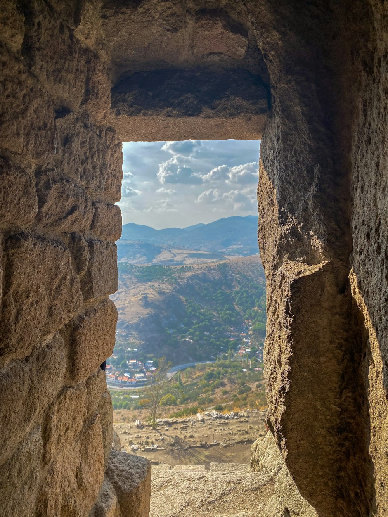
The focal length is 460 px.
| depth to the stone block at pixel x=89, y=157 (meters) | 2.72 |
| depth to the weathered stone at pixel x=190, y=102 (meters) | 2.82 |
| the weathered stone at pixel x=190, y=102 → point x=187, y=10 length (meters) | 0.51 |
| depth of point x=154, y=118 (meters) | 2.83 |
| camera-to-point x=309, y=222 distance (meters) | 2.69 |
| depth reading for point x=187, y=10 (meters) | 2.70 |
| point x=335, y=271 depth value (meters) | 2.65 |
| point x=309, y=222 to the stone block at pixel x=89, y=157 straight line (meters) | 1.34 |
